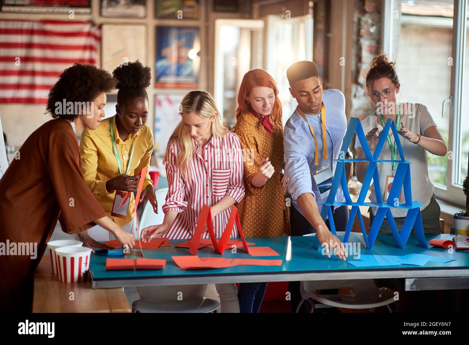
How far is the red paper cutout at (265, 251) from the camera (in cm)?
216.8
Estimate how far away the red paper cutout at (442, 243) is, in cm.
230.9
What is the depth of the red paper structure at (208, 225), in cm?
213.3
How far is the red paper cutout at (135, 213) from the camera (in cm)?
205.3
